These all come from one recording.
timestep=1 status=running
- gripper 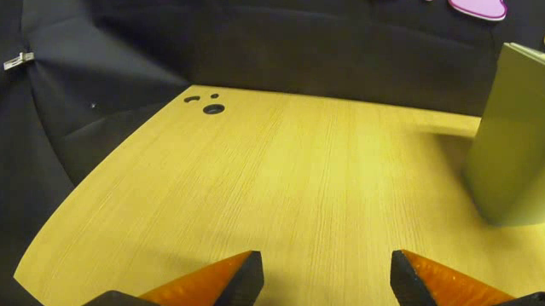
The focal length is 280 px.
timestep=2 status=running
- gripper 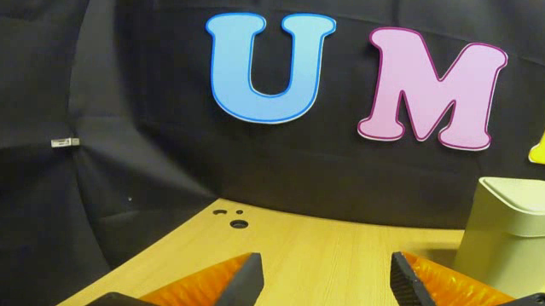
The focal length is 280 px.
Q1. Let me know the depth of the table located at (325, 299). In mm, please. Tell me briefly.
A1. Roughly 467 millimeters.

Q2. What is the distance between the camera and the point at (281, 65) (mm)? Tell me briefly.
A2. About 649 millimeters from the camera.

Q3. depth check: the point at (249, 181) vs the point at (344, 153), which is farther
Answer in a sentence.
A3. That's the point at (249, 181).

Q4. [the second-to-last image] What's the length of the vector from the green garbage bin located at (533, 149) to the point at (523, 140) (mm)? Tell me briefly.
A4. Somewhere around 24 millimeters.

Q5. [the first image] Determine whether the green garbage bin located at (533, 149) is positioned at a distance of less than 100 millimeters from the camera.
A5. no

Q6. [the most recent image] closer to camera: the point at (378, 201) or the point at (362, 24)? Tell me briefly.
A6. The point at (362, 24), by the look of it.

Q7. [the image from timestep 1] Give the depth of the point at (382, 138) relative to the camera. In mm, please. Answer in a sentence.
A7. It's about 551 millimeters away.

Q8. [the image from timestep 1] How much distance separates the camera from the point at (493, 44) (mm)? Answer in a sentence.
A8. I'd say 414 millimeters.

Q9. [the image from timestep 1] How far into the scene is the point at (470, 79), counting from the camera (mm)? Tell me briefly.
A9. Estimated at 503 millimeters.

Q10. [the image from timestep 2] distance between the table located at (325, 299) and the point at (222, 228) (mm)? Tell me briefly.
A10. Roughly 371 millimeters.

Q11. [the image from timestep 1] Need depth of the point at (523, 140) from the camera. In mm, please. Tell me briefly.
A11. Roughly 240 millimeters from the viewpoint.

